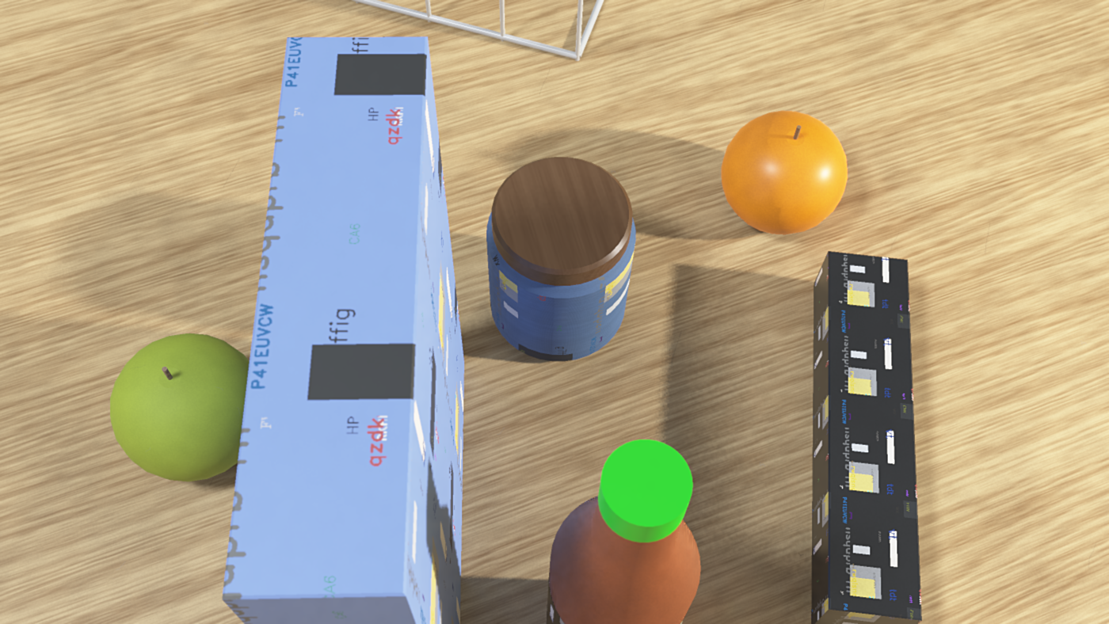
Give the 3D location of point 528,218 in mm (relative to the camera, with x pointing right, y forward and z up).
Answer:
(-13, 576, 47)

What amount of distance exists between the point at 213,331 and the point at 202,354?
8.4 cm

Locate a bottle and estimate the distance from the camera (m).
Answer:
[628,544], 0.384 m

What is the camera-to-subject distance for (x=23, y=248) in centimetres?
67.7

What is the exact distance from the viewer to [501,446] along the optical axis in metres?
0.622

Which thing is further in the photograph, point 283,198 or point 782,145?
point 782,145

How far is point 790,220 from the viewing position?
2.139ft

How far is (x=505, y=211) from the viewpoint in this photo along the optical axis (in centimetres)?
57.8

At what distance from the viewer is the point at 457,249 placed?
68.3cm

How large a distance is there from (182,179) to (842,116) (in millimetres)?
420

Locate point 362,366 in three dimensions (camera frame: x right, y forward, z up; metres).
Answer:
(-0.059, 0.346, -0.017)

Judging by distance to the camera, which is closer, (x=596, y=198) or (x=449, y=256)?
(x=449, y=256)

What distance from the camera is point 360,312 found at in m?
0.355

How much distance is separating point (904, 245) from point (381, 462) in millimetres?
453

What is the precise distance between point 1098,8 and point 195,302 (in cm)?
63.3

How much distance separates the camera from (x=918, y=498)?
613mm

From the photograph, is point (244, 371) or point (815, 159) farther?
point (815, 159)

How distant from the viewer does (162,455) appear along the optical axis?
560 millimetres
